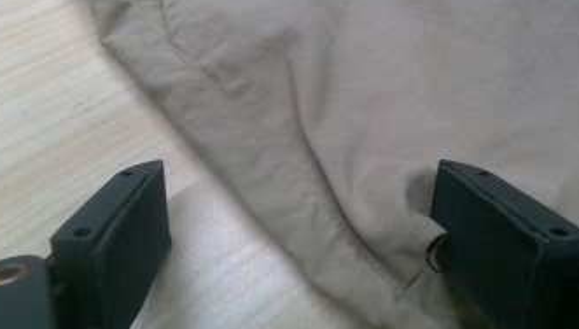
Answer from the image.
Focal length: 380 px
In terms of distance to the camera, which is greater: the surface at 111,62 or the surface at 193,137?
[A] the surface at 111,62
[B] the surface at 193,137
[A] the surface at 111,62
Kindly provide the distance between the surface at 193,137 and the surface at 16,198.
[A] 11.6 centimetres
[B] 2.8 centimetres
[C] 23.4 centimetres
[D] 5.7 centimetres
[D] 5.7 centimetres
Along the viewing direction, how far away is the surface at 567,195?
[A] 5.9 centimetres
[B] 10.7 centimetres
[B] 10.7 centimetres
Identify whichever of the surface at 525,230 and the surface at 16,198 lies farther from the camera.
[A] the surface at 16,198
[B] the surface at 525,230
[A] the surface at 16,198
